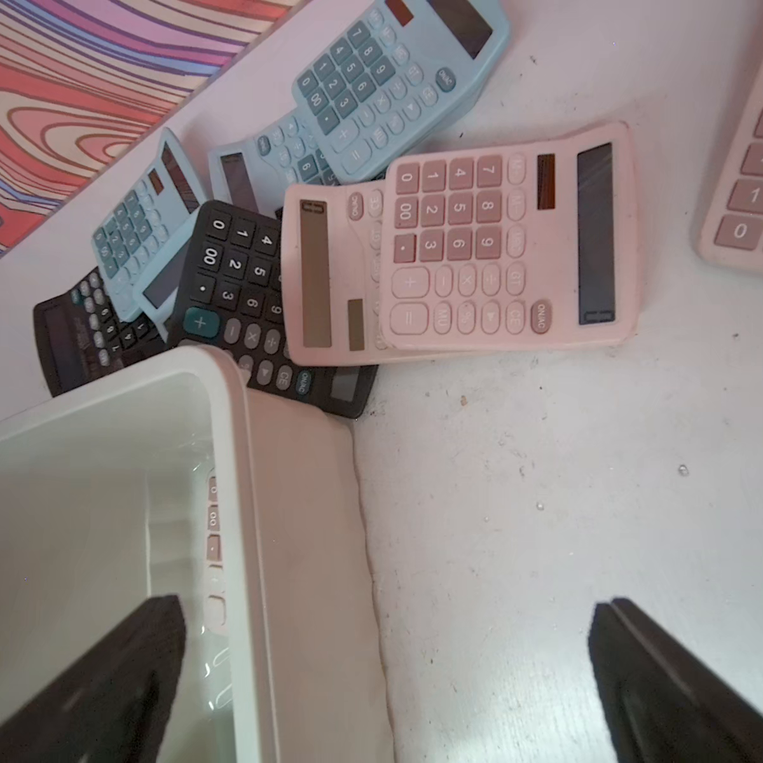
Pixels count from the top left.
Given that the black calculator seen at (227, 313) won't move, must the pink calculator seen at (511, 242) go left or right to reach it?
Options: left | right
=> left
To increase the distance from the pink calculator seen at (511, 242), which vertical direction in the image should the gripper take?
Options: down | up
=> down
